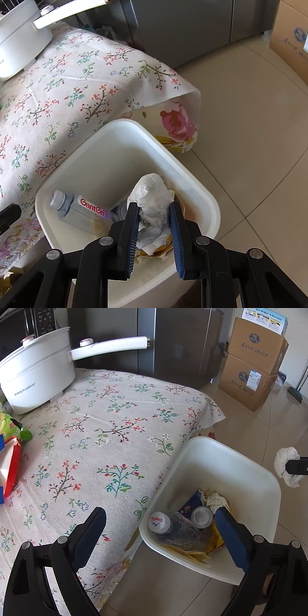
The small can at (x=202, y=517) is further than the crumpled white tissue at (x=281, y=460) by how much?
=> ~15.5 cm
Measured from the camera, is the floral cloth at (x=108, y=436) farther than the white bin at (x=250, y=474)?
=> nope
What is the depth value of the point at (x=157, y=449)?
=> ~19.5 cm
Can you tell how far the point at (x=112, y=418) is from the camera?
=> ~23.4 cm
